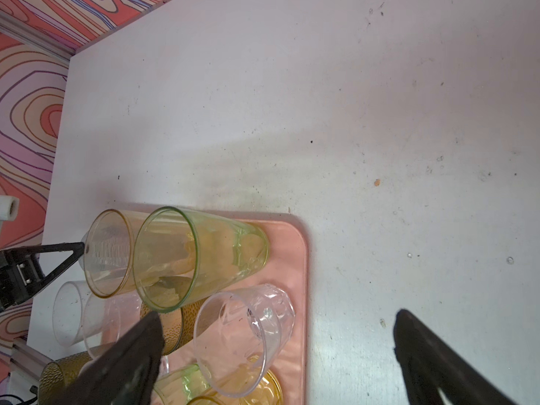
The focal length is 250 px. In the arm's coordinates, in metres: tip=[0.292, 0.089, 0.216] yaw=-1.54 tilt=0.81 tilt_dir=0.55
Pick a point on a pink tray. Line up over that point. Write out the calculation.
Pink tray: pixel (284, 272)
Going straight down, the gripper lands at: (358, 268)
Error right in the image ≈ -0.088 m
Error up in the image ≈ -0.007 m
Image right, in the arm's axes = (cos(yaw), sin(yaw)) = (cos(-1.54), sin(-1.54)) = (0.031, -1.000)
Image up, in the arm's axes = (-sin(yaw), cos(yaw)) = (1.000, 0.031)
Move = error right * image right + error up * image up = -0.088 * (0.031, -1.000) + (-0.007) * (1.000, 0.031) = (-0.010, 0.088) m
Goal = tip + move = (0.292, 0.089) + (-0.010, 0.088) = (0.282, 0.177) m
Length of the move = sqrt((-0.010)^2 + 0.088^2) = 0.089 m
Already lined up (within 0.02 m)? 0.089 >= 0.02, so no
